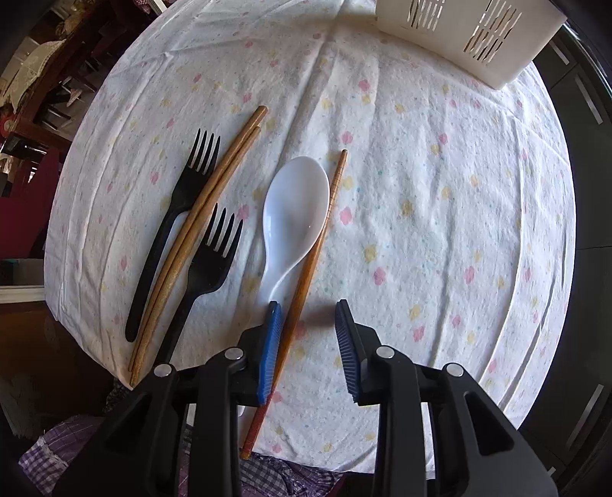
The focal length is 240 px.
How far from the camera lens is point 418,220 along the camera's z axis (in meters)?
0.128

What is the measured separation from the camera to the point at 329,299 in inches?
5.16

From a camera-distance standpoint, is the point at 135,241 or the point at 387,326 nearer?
the point at 387,326

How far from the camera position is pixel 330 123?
0.135m

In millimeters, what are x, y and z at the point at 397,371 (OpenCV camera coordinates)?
(30, 39, 65)

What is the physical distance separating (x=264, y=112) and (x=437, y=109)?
0.410 feet

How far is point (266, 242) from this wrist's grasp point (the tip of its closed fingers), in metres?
0.048

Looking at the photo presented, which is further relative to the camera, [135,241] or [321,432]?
[135,241]

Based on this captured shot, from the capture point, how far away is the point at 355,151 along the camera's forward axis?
0.134 m

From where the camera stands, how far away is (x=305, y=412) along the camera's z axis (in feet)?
0.422

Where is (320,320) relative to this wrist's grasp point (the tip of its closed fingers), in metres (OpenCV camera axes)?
(0.008, 0.002, 0.002)

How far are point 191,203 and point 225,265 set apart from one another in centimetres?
4.9

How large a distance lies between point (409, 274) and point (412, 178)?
0.059 m

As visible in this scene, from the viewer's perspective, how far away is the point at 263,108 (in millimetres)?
136

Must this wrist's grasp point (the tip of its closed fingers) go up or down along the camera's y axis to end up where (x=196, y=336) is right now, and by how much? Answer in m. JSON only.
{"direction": "down", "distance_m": 0.019}

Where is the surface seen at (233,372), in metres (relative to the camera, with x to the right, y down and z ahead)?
(-0.023, 0.039, 0.068)

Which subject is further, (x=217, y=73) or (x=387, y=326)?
(x=217, y=73)

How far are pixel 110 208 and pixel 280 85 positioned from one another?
17.5 centimetres

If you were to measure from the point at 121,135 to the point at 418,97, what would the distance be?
0.872 ft

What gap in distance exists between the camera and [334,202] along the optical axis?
0.436 ft

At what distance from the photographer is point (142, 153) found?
152 mm

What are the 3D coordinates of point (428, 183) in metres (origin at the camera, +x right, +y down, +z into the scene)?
(0.077, -0.043, 0.128)

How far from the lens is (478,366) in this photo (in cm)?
11.7

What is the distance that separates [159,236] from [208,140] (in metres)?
0.075

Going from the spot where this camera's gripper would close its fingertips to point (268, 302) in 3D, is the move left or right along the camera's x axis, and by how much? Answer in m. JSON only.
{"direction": "left", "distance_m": 0.022}
